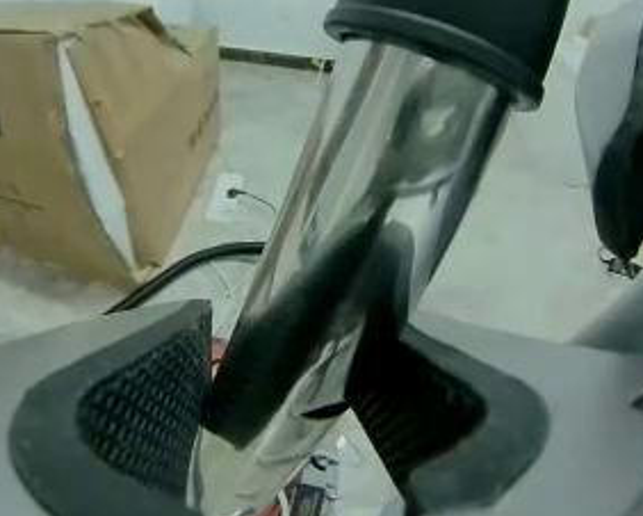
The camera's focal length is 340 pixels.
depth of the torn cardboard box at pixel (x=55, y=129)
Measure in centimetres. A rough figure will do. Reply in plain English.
Along the camera's viewing axis, the torn cardboard box at pixel (x=55, y=129) is 43 cm out.

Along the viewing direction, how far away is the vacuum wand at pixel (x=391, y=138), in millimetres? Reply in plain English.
In this image, the depth of the vacuum wand at pixel (x=391, y=138) is roughly 72 mm.

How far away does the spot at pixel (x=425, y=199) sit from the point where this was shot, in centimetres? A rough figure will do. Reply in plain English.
Relative to the camera, the spot at pixel (x=425, y=199) sits at a depth of 8 cm.

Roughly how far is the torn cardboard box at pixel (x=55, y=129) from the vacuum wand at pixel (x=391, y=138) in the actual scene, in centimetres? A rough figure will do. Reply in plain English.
From the torn cardboard box at pixel (x=55, y=129) to the vacuum wand at pixel (x=391, y=138) it is 59 cm.

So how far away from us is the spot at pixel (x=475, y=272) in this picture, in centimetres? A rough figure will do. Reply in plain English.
The spot at pixel (x=475, y=272) appears at a camera distance of 107 cm.

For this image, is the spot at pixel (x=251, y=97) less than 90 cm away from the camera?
no

